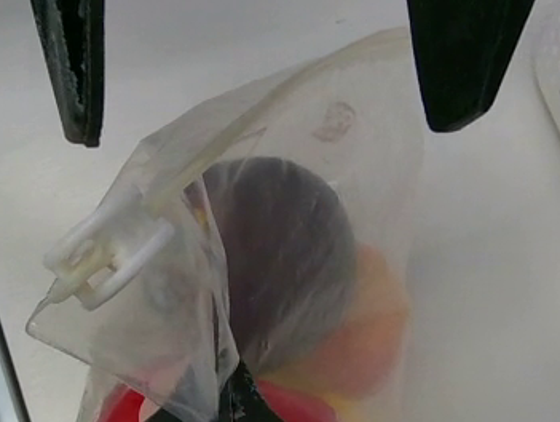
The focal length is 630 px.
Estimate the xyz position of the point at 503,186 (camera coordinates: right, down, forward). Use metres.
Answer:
(0.141, -0.015, 0.411)

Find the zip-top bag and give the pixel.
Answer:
(313,264)

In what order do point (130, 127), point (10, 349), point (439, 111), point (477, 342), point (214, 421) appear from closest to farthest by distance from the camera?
point (214, 421)
point (439, 111)
point (10, 349)
point (477, 342)
point (130, 127)

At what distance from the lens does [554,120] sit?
43.4 centimetres

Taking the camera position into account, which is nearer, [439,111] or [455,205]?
[439,111]

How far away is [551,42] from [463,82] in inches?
13.10

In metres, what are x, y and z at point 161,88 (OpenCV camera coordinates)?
(-0.077, -0.079, 0.413)

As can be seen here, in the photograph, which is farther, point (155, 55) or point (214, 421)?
point (155, 55)

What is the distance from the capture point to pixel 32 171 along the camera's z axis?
38.0 centimetres

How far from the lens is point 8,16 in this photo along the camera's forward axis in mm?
423

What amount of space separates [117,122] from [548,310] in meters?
0.289

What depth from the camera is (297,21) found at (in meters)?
0.445

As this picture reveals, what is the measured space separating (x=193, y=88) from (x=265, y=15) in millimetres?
76

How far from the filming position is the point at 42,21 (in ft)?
0.289

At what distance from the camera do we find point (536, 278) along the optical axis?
15.27 inches

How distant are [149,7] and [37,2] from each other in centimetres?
37.1

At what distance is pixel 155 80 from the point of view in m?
0.414

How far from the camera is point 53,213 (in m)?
0.371
